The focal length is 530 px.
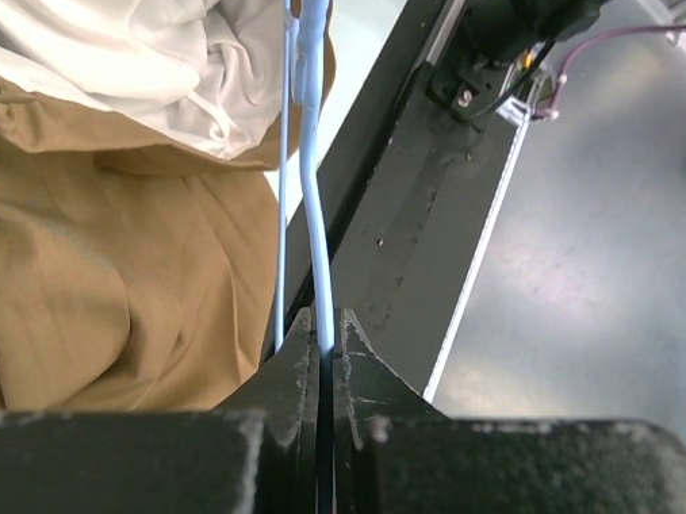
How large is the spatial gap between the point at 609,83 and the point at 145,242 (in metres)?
0.57

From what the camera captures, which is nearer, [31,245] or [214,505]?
[214,505]

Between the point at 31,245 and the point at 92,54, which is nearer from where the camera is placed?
the point at 31,245

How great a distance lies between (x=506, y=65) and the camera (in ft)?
1.71

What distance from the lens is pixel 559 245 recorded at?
530mm

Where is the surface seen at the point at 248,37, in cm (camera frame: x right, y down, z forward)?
(-6.7, -15.5, 37.0)

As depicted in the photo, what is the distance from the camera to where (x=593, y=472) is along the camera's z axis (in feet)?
0.11

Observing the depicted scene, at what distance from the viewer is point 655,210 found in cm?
62.2

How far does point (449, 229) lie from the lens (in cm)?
46.4

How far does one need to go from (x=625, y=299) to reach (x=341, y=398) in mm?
568

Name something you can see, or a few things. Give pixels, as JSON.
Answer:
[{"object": "pale wire hanger", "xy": [321, 268]}]

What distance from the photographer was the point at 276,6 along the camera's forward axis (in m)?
0.36

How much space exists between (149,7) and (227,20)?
0.270ft

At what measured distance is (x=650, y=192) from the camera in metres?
0.62

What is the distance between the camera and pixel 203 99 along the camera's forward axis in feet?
1.04

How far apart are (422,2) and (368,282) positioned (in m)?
0.29

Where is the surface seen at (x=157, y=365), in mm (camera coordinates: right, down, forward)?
(-102, 60, 287)

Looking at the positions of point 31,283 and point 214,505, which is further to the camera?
point 31,283
